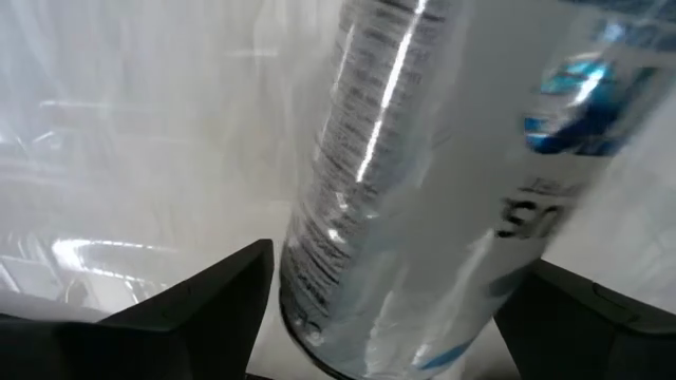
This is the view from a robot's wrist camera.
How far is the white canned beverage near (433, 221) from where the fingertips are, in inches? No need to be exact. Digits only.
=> 2
